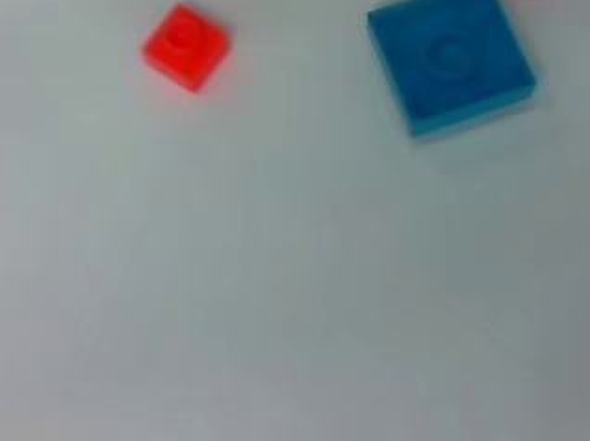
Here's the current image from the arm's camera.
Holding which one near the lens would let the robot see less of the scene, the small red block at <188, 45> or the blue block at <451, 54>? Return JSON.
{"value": "the blue block"}
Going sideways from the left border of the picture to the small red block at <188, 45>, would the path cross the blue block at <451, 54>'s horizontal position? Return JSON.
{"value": "no"}
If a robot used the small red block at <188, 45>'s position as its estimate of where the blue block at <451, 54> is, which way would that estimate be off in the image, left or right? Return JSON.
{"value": "left"}
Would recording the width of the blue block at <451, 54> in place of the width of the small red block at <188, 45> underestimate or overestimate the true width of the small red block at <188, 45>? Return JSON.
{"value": "overestimate"}
